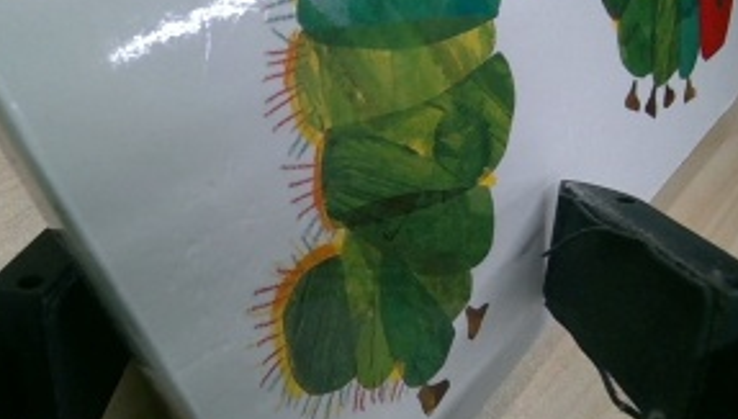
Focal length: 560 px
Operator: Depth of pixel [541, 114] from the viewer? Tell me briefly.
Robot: Somewhere near 9.5 cm.
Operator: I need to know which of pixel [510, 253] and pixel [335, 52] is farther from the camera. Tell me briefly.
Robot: pixel [510, 253]
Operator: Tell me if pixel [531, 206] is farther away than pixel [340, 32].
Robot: yes
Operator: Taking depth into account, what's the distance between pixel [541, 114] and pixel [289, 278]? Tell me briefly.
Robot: Just about 5.3 cm.
